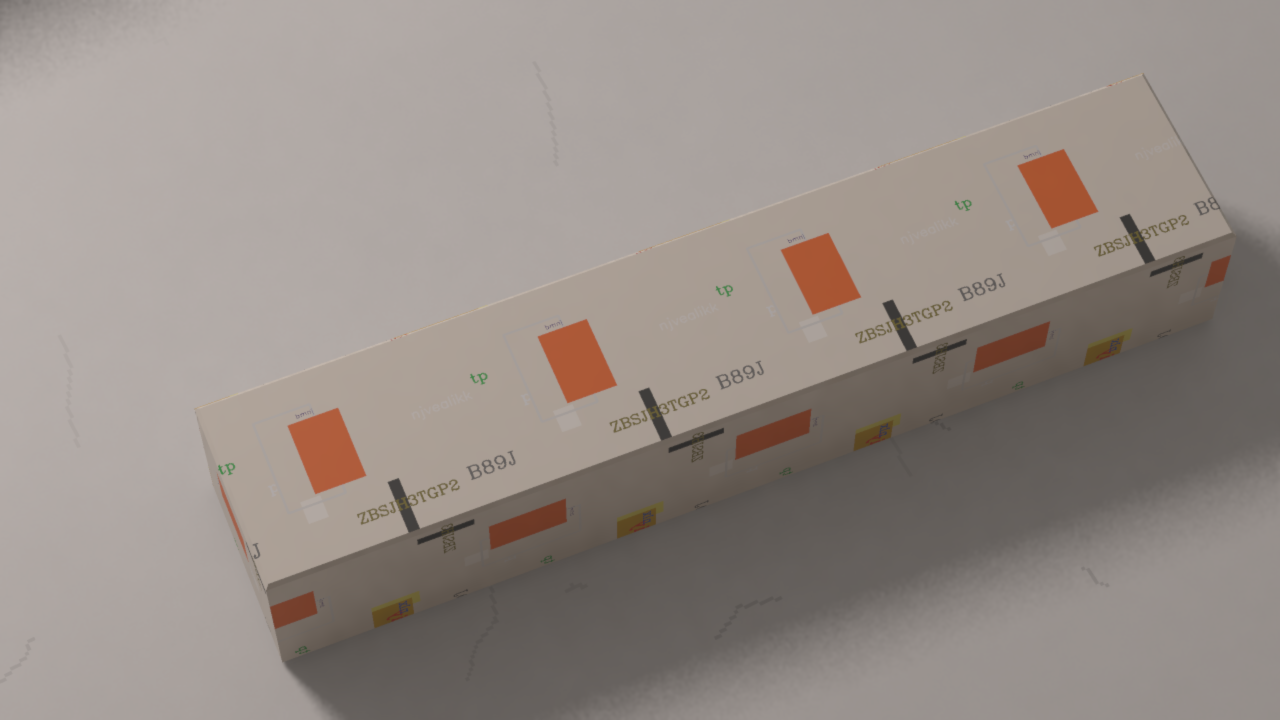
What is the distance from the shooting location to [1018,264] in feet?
2.22

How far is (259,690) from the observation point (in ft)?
2.21

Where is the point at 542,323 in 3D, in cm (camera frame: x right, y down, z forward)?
(-1.9, -0.7, 67.1)

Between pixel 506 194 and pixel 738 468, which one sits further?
pixel 506 194

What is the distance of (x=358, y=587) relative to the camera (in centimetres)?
65.9

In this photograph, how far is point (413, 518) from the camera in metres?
0.65

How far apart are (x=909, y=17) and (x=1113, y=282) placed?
98 millimetres

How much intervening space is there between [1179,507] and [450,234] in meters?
0.16

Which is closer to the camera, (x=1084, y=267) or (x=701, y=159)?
(x=1084, y=267)

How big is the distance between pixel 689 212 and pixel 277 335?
0.295ft

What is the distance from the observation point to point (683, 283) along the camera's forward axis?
676 mm

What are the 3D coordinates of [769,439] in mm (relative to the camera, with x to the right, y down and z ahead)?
(25, 16, 676)

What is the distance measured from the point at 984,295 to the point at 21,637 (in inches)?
7.87

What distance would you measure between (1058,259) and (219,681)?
0.602 ft

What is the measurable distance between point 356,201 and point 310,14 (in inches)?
1.92

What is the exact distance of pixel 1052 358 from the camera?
2.284 ft

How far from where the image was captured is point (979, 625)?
679mm

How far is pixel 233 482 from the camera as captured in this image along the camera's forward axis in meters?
0.66

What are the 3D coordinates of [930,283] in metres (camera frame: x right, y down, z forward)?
(0.057, -0.015, 0.676)

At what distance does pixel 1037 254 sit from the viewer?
26.72 inches
